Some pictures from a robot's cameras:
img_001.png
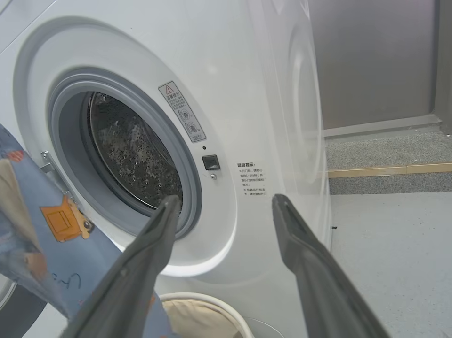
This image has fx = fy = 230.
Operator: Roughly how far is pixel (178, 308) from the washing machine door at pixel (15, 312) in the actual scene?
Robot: 12.2 inches
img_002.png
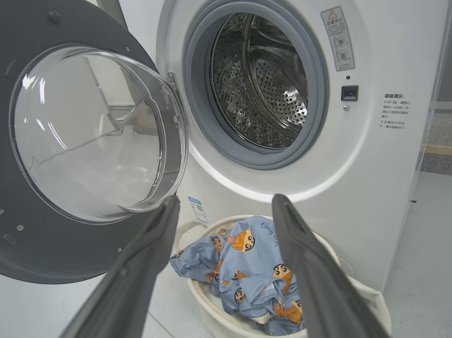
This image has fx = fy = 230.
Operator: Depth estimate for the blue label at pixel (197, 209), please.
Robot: 32.5 inches
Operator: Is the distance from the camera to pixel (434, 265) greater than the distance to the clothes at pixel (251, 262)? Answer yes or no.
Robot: Yes
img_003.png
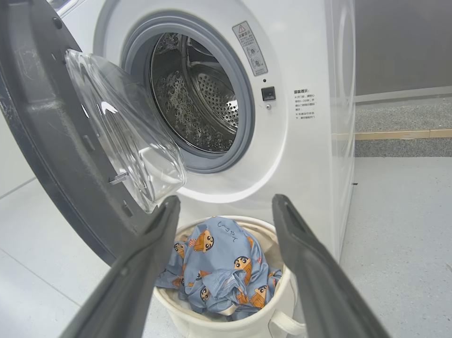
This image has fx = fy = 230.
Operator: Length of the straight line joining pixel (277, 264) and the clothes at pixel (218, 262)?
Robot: 5.6 inches
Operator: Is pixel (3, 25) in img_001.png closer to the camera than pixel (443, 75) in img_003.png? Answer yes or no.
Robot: Yes
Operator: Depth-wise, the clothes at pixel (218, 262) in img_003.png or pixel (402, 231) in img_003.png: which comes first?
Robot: The clothes at pixel (218, 262) in img_003.png
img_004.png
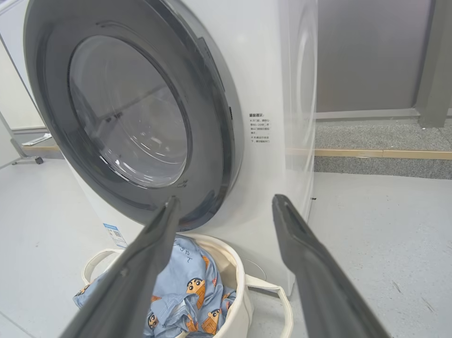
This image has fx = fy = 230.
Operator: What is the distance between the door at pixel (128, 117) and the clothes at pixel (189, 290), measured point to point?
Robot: 15.3 inches
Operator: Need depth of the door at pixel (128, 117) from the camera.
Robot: 20.3 inches
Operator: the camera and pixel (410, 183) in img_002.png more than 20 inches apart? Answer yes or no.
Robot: No
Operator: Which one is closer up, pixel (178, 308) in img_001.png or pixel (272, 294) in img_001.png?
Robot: Pixel (272, 294) in img_001.png
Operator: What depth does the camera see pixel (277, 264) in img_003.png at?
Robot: 20.6 inches
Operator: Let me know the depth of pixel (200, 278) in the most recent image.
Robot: 18.3 inches
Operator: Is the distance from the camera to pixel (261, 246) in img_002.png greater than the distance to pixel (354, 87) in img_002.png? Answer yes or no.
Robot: Yes
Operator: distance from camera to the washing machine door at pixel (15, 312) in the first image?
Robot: 16.5 inches
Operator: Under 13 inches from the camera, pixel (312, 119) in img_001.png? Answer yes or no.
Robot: No
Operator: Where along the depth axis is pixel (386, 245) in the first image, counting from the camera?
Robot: 26.8 inches
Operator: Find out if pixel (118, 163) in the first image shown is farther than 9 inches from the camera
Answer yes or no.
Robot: Yes
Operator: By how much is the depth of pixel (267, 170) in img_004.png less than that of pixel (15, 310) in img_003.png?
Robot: 15.5 inches
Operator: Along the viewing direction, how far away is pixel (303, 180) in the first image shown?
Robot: 14.5 inches
